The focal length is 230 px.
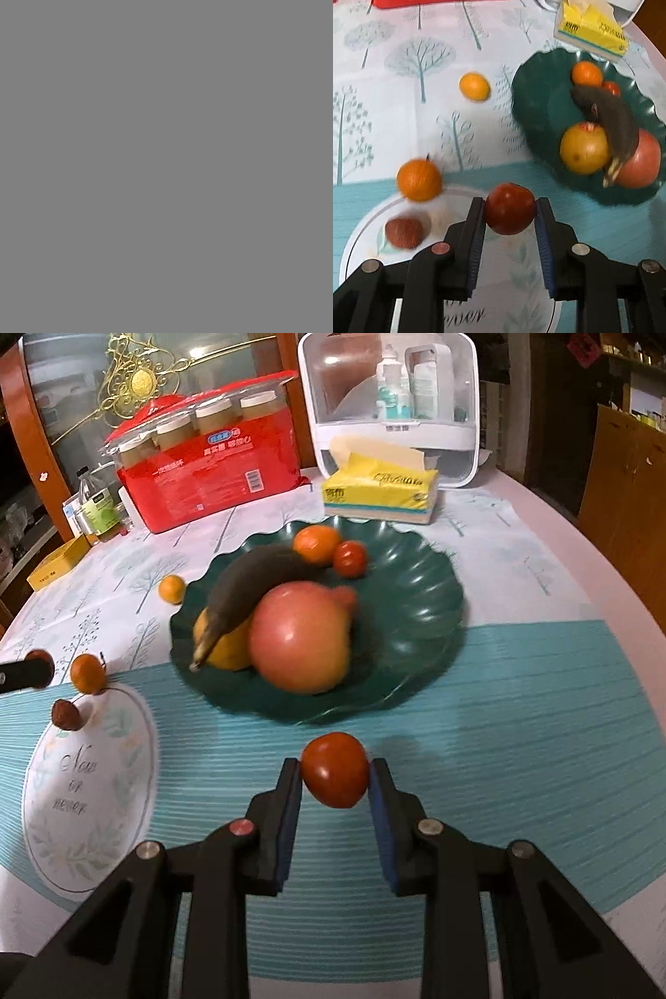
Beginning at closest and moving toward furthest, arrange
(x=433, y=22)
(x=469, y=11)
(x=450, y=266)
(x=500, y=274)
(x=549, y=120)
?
(x=450, y=266) → (x=500, y=274) → (x=549, y=120) → (x=433, y=22) → (x=469, y=11)

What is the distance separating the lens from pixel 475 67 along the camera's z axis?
11.35 inches

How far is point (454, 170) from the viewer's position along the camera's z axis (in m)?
0.226

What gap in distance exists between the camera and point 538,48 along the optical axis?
13.25 inches

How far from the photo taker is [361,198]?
0.193 metres

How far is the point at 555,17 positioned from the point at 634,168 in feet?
1.146

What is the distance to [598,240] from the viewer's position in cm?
22.5

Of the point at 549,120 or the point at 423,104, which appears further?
the point at 549,120

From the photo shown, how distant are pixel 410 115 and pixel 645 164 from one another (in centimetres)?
25.5

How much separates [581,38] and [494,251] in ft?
1.197

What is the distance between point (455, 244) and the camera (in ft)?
0.290

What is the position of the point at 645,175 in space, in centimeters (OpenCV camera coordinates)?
(15.2, 1.2, 21.0)

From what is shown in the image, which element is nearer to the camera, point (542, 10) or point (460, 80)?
point (460, 80)

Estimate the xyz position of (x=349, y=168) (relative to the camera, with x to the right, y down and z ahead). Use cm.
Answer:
(-15.1, 0.6, 20.0)

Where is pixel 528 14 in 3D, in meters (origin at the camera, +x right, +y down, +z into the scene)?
(0.056, -0.293, 0.382)

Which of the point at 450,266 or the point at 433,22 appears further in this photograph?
the point at 433,22

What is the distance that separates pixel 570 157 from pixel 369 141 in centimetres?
20.7

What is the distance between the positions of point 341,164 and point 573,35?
39.7cm

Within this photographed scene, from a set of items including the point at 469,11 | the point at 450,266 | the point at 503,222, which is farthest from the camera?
the point at 469,11

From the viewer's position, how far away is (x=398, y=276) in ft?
0.238

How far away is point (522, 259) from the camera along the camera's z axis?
0.667ft

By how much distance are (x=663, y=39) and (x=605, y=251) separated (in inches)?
81.45

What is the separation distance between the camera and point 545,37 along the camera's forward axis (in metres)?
0.358
